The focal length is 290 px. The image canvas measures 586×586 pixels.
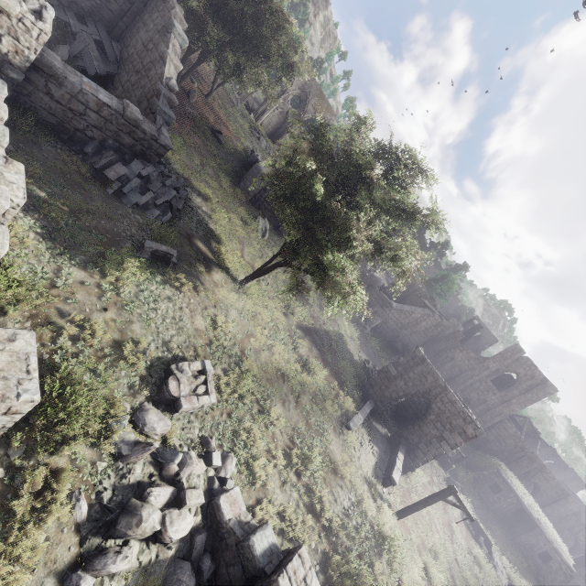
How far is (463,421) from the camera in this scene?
17797 mm

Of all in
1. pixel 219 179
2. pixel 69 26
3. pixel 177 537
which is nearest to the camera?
pixel 177 537

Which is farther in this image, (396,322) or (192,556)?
(396,322)

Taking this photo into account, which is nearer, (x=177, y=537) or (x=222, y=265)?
(x=177, y=537)

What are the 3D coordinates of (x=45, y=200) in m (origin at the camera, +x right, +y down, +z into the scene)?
(-7.27, -2.73, 8.60)

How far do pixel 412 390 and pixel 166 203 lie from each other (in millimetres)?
18070

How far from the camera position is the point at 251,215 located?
21.2 meters

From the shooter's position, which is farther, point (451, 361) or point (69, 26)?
point (451, 361)

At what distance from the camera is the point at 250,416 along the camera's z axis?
35.0 ft

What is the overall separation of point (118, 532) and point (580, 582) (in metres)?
46.3

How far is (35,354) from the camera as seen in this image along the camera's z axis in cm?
476

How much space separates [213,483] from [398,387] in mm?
15061

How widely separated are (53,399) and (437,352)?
3904 centimetres

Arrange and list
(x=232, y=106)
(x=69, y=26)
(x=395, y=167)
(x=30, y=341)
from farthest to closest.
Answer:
(x=232, y=106)
(x=69, y=26)
(x=395, y=167)
(x=30, y=341)

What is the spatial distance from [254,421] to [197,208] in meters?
11.1

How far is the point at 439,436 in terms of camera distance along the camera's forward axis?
18.2 metres

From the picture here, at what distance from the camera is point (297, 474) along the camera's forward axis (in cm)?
1087

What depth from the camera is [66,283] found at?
25.2 feet

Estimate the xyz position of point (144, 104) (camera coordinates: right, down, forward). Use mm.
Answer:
(-6479, -8193, 12758)

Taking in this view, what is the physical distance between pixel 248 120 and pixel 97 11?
77.2 feet

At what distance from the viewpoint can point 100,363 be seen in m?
7.30

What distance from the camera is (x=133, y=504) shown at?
588 centimetres

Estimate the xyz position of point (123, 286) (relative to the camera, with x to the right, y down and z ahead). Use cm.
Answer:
(-532, -22, 918)
